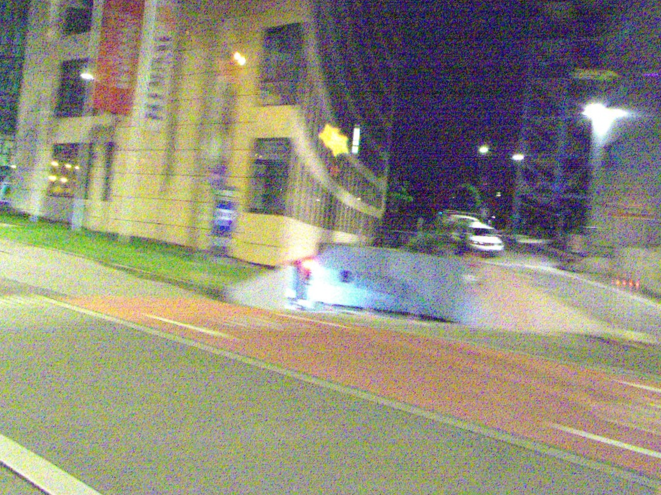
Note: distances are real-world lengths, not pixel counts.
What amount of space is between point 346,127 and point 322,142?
12836mm

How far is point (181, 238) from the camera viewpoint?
19891 millimetres

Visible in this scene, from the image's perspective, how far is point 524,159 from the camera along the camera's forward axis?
39.5 metres

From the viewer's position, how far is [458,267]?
2446cm

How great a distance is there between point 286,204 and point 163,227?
196 inches

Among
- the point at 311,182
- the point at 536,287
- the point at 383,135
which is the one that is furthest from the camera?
the point at 383,135

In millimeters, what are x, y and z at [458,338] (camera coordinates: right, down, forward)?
(1955, 1340, 8263)

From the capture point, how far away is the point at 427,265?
27.1 metres

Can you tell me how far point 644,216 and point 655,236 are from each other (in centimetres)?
1130

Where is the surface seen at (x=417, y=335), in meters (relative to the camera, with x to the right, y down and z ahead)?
(1.31, 1.27, 8.18)

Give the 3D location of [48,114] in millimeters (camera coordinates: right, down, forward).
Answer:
(-12185, -5631, 25801)

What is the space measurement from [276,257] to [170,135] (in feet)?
22.2

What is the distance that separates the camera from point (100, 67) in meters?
17.9

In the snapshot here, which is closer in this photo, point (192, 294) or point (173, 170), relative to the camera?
point (192, 294)

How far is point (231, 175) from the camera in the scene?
18.5 m

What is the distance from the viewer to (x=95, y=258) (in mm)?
13855

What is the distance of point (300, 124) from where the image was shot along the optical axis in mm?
18667

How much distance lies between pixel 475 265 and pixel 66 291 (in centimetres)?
1551

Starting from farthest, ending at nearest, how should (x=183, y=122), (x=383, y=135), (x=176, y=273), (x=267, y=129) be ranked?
(x=383, y=135)
(x=183, y=122)
(x=267, y=129)
(x=176, y=273)

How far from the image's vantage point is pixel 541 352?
303 inches

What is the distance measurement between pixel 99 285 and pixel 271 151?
38.3ft

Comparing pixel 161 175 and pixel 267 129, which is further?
pixel 161 175

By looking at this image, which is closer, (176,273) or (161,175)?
(176,273)
